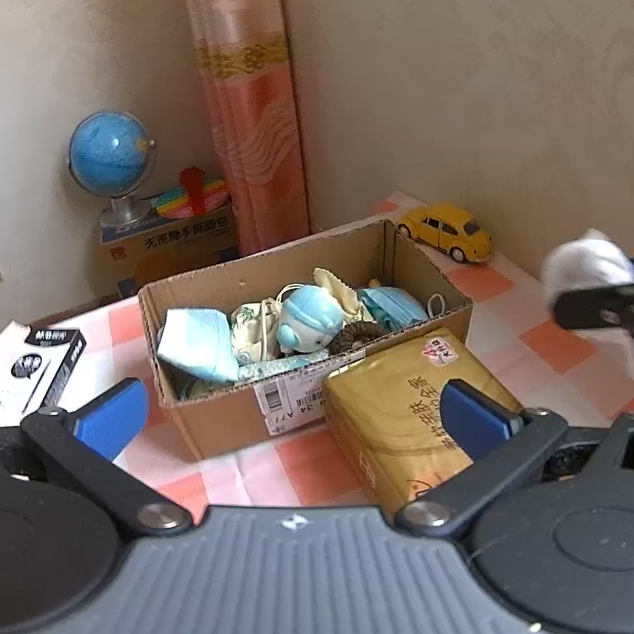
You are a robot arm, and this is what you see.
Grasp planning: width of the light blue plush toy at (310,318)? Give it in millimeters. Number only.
52
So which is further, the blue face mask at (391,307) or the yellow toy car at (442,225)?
yellow toy car
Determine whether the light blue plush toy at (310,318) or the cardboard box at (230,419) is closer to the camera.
cardboard box
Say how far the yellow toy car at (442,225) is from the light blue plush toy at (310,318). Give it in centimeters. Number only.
21.9
